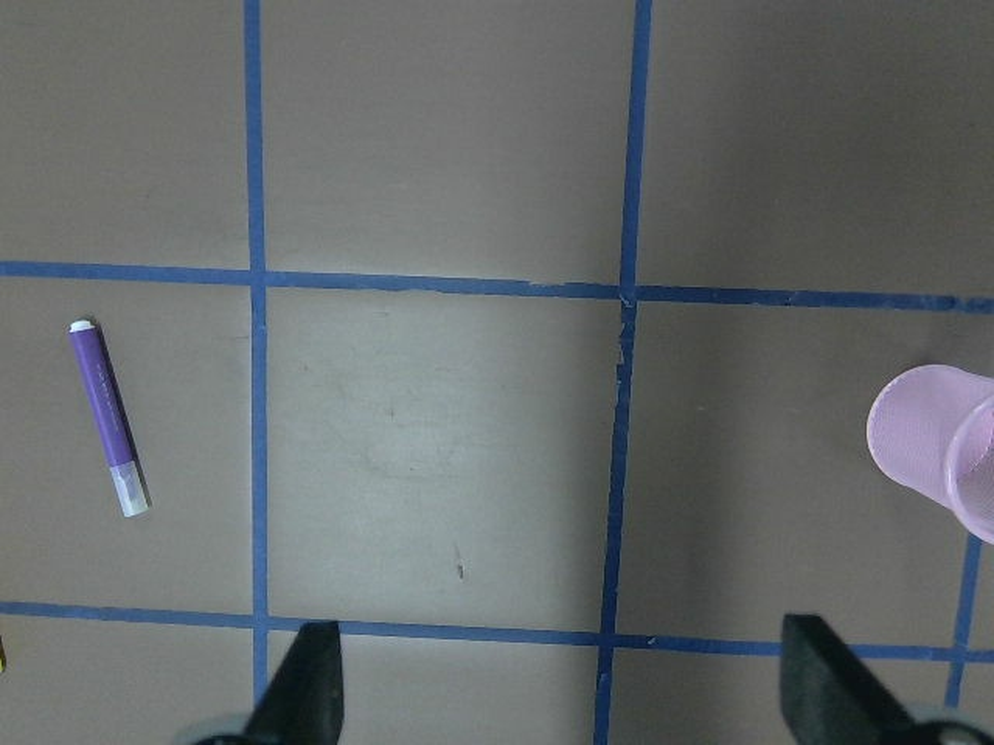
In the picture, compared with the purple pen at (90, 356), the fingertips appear lower.
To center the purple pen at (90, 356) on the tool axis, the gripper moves 28.4cm left and 3.4cm up.
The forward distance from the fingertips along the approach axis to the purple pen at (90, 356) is 31.5cm.
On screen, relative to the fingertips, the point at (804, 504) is higher.
